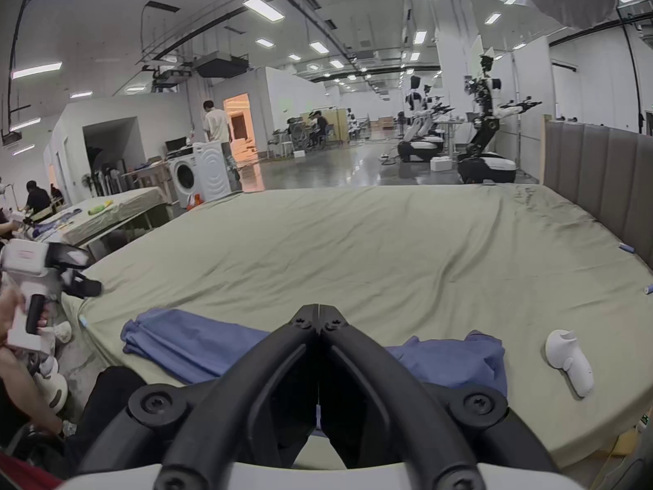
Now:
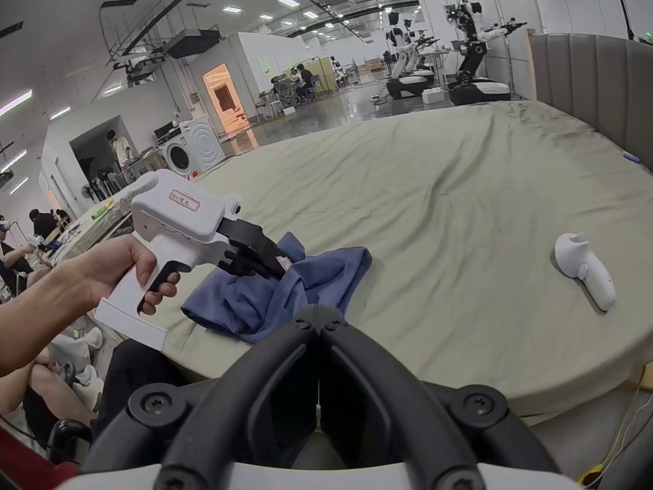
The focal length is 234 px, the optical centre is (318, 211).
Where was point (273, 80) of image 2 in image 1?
[289, 121]
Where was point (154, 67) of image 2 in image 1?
[180, 79]
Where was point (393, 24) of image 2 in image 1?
[413, 88]
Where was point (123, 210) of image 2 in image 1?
[121, 215]
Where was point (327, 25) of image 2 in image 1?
[350, 76]
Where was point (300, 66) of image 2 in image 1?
[318, 112]
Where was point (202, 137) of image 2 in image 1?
[211, 162]
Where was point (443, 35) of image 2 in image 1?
[458, 105]
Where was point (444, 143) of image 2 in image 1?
[454, 225]
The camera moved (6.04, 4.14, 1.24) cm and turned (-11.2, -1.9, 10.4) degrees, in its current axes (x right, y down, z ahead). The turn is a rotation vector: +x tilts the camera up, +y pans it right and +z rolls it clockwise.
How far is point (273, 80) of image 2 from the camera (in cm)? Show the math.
In image 1: (289, 121)
Lens distortion: too large to triangulate
Depth ≈ 626.8 cm
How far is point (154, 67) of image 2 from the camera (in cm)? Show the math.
In image 1: (180, 79)
Lens distortion: too large to triangulate
Depth ≈ 545.3 cm
